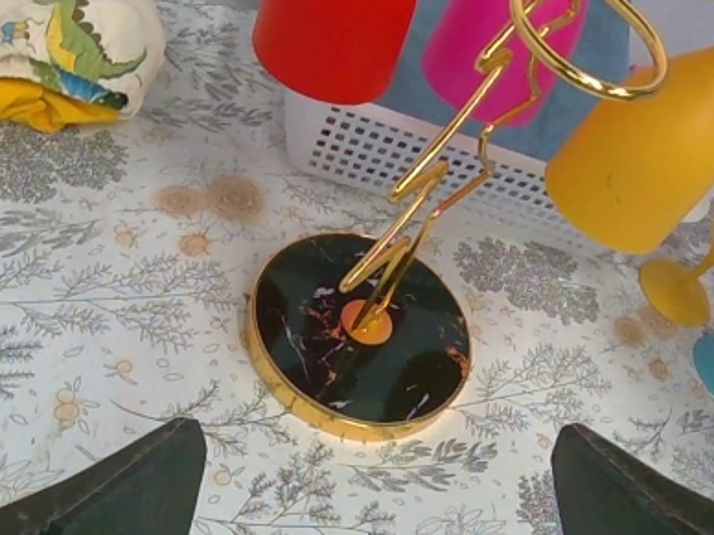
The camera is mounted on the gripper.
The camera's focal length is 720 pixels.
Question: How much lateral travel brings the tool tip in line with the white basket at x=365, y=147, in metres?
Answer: The sideways correction needed to align the end effector with the white basket at x=365, y=147 is 0.011m left.

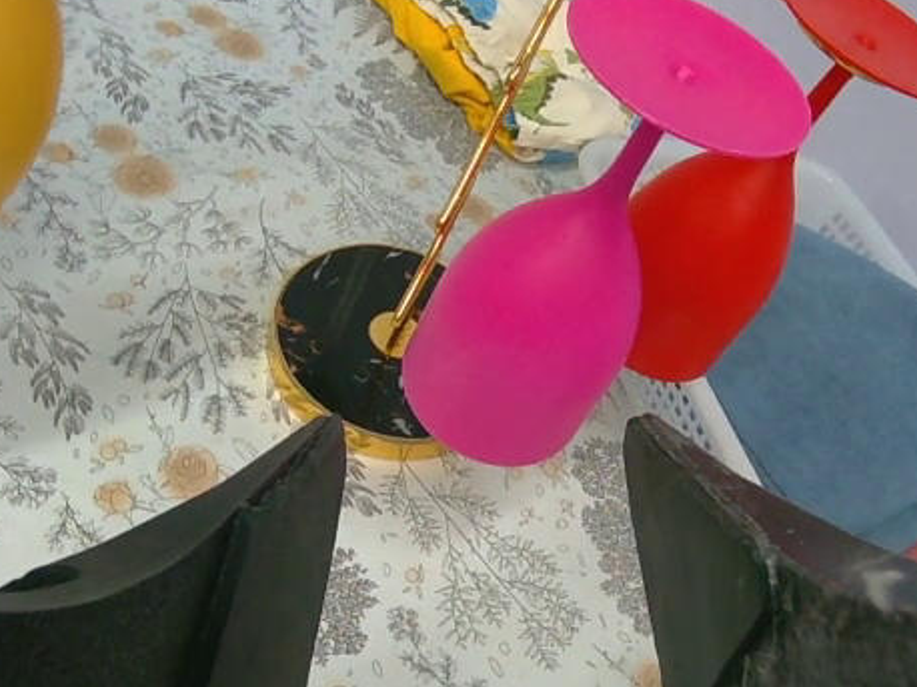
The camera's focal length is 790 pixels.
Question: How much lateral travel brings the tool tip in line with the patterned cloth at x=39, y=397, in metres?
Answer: The sideways correction needed to align the end effector with the patterned cloth at x=39, y=397 is 0.237m left.

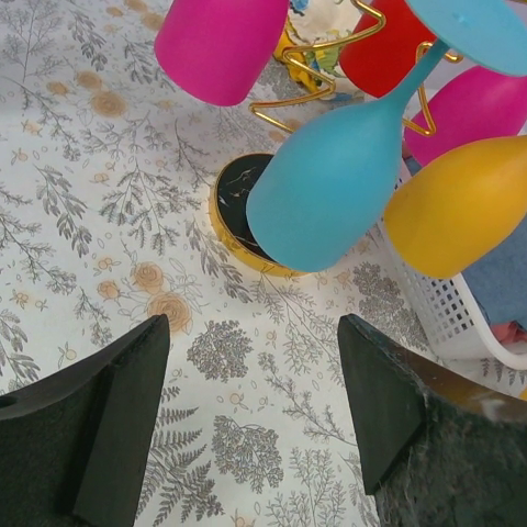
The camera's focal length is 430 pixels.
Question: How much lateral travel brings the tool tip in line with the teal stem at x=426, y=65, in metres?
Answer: The sideways correction needed to align the end effector with the teal stem at x=426, y=65 is 0.083m right.

